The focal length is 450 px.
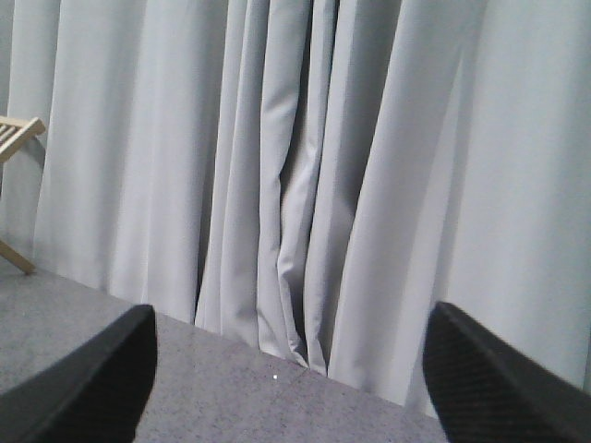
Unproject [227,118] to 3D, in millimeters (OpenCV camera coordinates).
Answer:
(-100, -132, 640)

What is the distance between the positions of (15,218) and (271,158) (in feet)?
1.90

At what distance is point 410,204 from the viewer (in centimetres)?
57.5

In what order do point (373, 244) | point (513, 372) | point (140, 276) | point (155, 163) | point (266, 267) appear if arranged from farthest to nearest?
point (140, 276)
point (155, 163)
point (266, 267)
point (373, 244)
point (513, 372)

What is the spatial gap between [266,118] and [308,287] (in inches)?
9.22

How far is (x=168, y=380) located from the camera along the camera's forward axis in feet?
1.82

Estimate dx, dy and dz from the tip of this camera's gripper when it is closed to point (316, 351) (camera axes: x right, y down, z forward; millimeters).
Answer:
(24, 160, 504)

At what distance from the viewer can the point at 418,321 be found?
0.58m

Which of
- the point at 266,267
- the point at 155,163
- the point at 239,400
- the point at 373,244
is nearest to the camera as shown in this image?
the point at 239,400

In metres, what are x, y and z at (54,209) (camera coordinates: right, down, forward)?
(-0.441, -0.003, 0.825)

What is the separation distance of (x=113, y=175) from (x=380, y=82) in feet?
1.60

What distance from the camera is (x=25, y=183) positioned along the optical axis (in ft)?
2.78

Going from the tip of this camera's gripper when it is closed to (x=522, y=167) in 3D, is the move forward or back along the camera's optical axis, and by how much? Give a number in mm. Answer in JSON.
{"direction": "forward", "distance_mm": 387}

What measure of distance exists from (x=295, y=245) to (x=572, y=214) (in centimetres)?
31.8

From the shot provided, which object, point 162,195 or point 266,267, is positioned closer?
point 266,267

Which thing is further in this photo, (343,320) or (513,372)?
(343,320)

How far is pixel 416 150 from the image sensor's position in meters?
0.56

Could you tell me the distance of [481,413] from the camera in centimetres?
8.7

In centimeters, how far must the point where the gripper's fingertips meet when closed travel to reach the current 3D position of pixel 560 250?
46.0

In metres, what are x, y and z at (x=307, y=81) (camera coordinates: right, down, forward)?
(0.011, -0.175, 0.609)

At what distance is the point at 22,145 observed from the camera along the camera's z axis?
2.557 ft

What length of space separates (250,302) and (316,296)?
0.401 ft

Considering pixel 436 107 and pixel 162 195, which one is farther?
pixel 162 195

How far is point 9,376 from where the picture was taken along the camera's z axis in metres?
0.52

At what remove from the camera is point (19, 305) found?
0.70 meters

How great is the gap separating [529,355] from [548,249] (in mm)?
122

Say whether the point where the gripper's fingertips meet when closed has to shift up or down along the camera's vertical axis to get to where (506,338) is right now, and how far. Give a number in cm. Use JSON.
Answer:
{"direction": "down", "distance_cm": 11.2}
